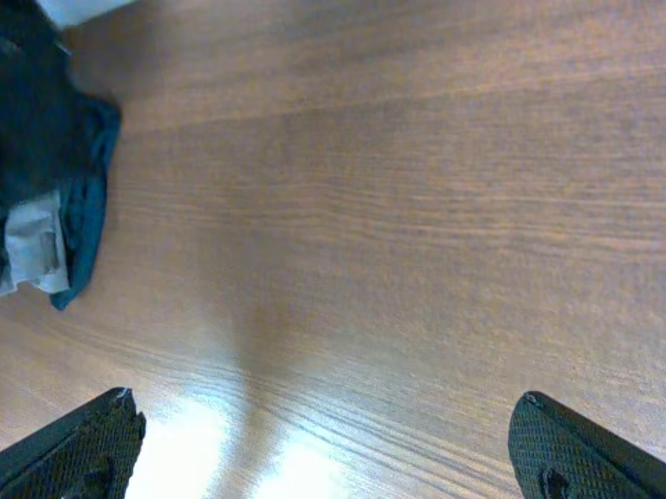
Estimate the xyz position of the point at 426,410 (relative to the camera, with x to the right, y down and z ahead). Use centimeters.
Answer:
(6.6, 11.4, 31.8)

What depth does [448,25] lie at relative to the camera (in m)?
0.308

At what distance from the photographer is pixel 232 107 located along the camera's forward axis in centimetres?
42.4

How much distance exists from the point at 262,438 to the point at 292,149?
259 millimetres

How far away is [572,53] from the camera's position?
0.877 feet

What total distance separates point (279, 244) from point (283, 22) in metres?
0.193

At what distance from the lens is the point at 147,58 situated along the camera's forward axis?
498 mm

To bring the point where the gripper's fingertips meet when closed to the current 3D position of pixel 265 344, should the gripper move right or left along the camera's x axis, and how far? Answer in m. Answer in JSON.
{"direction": "left", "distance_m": 0.058}

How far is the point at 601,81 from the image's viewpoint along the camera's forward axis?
0.259m

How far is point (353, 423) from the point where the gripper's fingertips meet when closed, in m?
0.276

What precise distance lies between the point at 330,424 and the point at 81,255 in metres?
0.383

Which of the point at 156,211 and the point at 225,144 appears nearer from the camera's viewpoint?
the point at 225,144

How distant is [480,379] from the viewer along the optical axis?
297 mm

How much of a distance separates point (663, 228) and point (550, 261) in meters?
0.059

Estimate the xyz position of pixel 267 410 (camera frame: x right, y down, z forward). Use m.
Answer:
(-0.059, 0.144, 0.400)

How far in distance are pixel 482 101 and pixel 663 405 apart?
0.205m

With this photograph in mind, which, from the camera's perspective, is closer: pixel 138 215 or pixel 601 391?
pixel 601 391

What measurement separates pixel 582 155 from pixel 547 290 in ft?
0.269

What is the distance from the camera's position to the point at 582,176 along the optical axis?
0.265 meters

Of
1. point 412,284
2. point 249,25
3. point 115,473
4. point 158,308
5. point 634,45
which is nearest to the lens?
point 115,473

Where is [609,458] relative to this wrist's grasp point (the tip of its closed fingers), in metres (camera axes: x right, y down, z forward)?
(0.042, -0.004, -0.029)

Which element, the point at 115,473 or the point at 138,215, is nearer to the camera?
the point at 115,473

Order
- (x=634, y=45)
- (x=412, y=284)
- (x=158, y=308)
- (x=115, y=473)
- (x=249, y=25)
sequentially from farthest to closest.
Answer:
(x=158, y=308), (x=249, y=25), (x=412, y=284), (x=634, y=45), (x=115, y=473)

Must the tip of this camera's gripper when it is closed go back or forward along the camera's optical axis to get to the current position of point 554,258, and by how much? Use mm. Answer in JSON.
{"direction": "forward", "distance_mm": 178}

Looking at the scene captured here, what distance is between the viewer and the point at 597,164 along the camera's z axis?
0.855ft

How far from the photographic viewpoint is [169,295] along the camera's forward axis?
1.565ft

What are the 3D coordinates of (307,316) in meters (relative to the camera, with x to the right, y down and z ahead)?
(-0.022, 0.056, 0.376)
